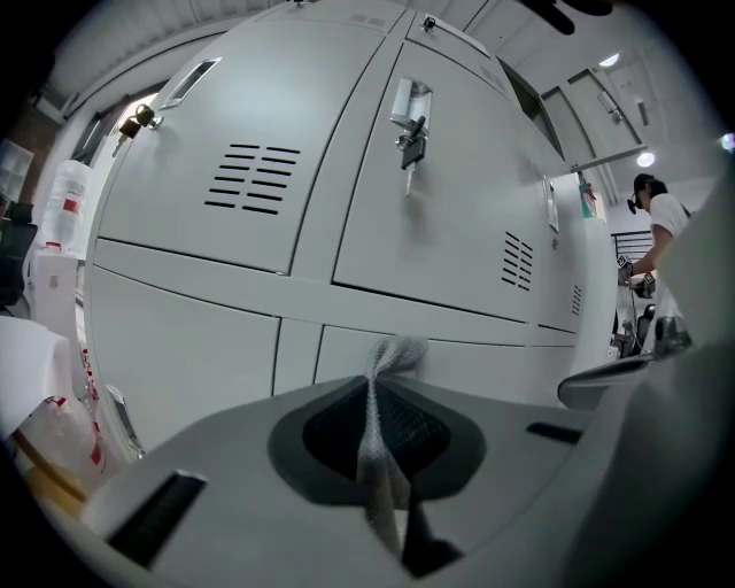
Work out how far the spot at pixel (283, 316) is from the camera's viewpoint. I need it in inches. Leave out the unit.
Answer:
4.5
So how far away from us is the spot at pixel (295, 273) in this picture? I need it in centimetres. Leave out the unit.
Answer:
11.4
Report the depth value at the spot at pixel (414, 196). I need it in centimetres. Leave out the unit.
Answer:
13.2
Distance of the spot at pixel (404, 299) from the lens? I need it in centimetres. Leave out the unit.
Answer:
13.6
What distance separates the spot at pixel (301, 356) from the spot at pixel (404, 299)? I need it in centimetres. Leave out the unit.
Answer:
9.0
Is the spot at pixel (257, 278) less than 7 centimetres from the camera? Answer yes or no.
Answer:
no
